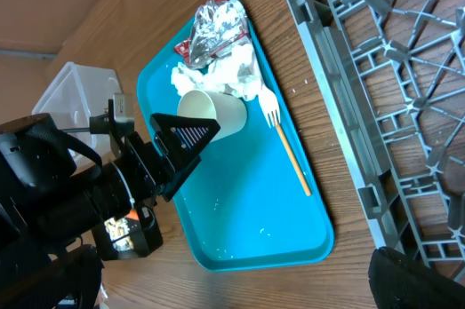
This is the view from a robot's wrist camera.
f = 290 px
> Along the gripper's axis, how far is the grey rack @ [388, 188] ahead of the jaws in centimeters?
18.8
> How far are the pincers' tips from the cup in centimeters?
32.8
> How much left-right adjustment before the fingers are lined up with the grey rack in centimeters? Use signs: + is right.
+16.0
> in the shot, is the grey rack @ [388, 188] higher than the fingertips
yes
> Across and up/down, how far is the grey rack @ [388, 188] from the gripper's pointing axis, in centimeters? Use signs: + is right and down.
[+16.0, +8.5]
